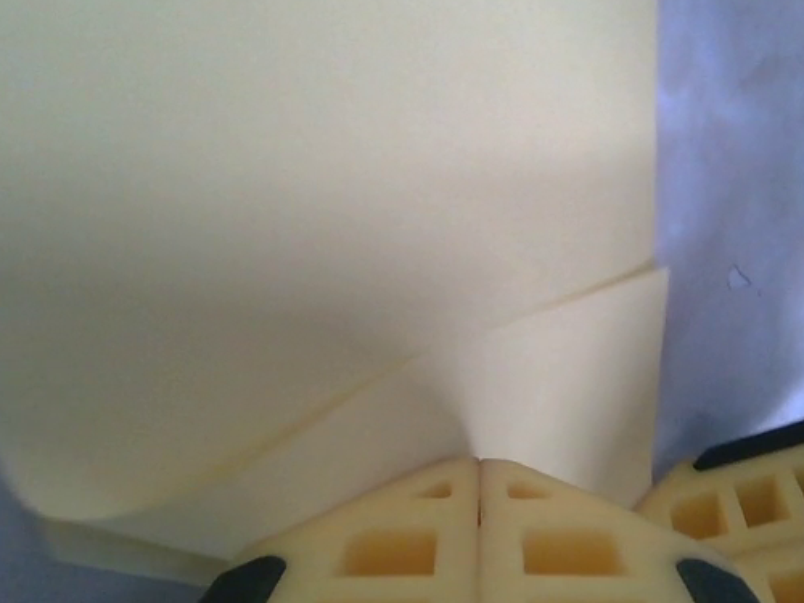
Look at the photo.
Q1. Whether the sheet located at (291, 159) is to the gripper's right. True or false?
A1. False

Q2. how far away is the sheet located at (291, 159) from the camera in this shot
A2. 69 mm

